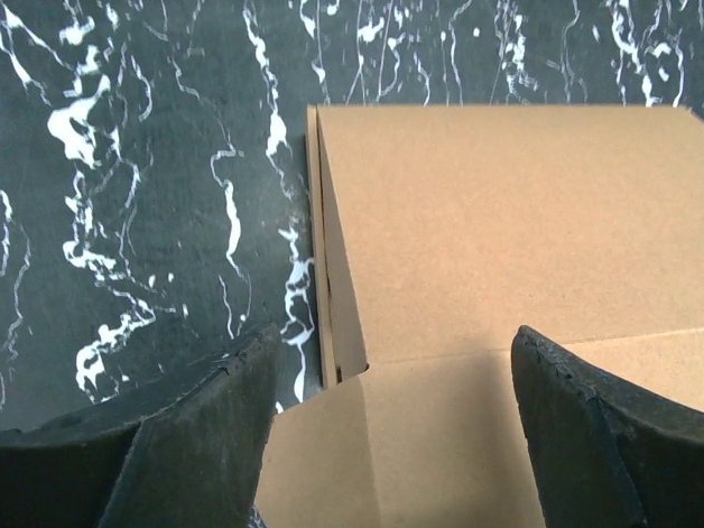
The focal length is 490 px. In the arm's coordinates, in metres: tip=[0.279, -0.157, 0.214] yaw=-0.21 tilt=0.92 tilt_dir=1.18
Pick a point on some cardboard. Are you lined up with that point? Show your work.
Cardboard: at (584, 223)
Where the gripper would land, going straight down: (382, 326)
Error right in the picture ≈ 0.100 m
Error up in the picture ≈ 0.043 m
Picture right, in the arm's axes = (cos(yaw), sin(yaw)) = (cos(-0.21), sin(-0.21)) = (0.978, -0.208)
Picture up, in the arm's axes = (-sin(yaw), cos(yaw)) = (0.208, 0.978)
Move = error right × picture right + error up × picture up = 0.100 × (0.978, -0.208) + 0.043 × (0.208, 0.978) = (0.107, 0.021) m
Target = tip + move = (0.279, -0.157) + (0.107, 0.021) = (0.386, -0.136) m
Length of the move = √(0.107² + 0.021²) = 0.109 m
Lined up (within 0.02 m)? 0.109 ≥ 0.02, so no
